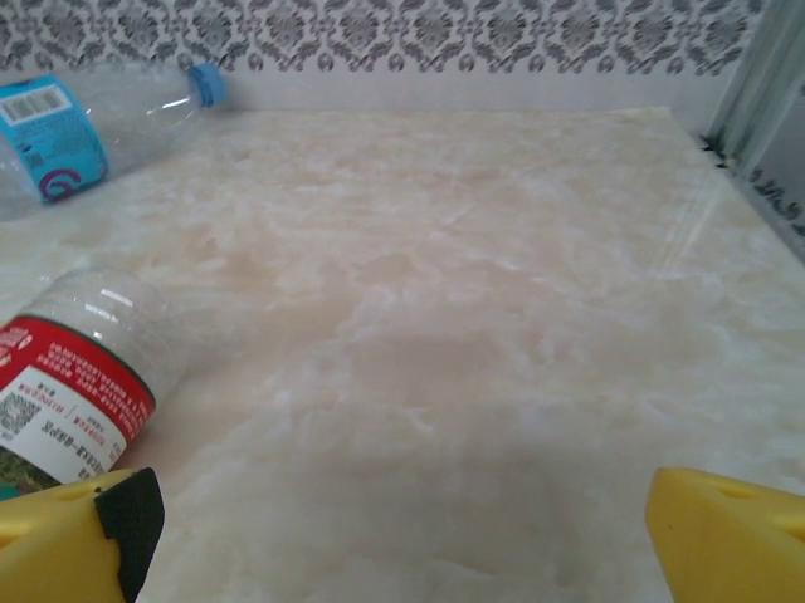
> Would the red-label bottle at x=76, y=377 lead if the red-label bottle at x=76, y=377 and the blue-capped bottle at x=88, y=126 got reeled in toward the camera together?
yes
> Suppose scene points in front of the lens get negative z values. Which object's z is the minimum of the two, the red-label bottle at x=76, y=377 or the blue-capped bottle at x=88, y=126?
the blue-capped bottle
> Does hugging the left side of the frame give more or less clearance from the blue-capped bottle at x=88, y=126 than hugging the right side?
less
